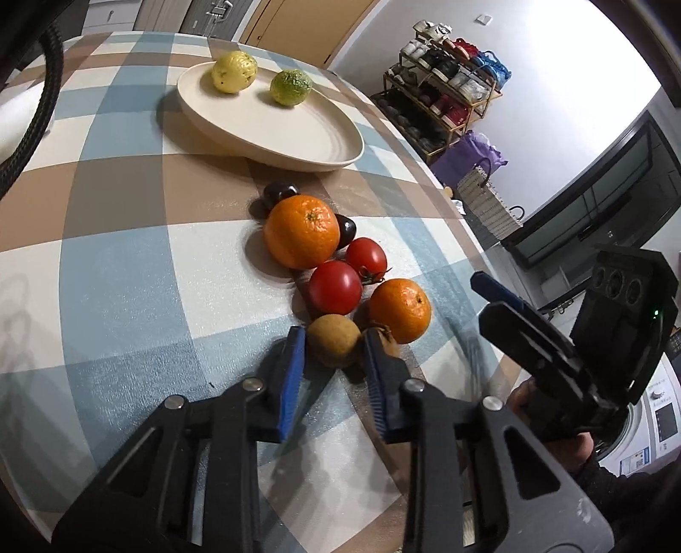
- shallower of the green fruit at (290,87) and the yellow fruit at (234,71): The yellow fruit
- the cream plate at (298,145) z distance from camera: 23cm
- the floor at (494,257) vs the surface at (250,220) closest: The surface at (250,220)
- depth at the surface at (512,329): 10cm
